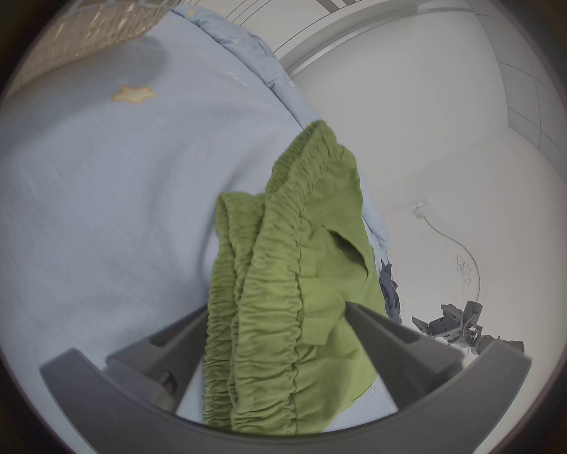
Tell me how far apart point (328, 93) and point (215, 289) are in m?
1.621

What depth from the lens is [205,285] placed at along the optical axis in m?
0.074

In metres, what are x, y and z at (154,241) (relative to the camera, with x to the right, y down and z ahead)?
(-0.063, 0.007, 0.061)

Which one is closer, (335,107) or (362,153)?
(335,107)

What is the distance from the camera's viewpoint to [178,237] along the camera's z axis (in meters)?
0.072

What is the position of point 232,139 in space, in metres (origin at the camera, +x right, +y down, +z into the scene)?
(-0.050, -0.087, 0.135)

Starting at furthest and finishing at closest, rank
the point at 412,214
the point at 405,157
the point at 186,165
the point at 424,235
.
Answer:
the point at 405,157
the point at 412,214
the point at 424,235
the point at 186,165

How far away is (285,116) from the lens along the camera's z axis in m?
0.332

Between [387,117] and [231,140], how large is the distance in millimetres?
1688

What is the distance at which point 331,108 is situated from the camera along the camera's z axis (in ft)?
3.802

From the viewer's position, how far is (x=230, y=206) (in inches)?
3.60

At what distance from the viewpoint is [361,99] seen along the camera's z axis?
102.7cm

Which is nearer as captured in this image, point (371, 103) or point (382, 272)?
point (382, 272)

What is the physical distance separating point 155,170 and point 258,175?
0.094 m

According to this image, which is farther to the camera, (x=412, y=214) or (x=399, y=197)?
(x=399, y=197)

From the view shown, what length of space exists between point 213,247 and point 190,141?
3.21 inches

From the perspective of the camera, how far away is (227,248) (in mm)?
87

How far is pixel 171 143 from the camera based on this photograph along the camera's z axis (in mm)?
82

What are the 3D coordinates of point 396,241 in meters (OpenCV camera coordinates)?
(0.969, 0.128, 1.128)

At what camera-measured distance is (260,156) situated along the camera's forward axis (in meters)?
0.165

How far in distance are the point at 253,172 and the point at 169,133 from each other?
80 mm

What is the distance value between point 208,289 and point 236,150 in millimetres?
123

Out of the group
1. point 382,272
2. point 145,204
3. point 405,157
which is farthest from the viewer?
point 405,157
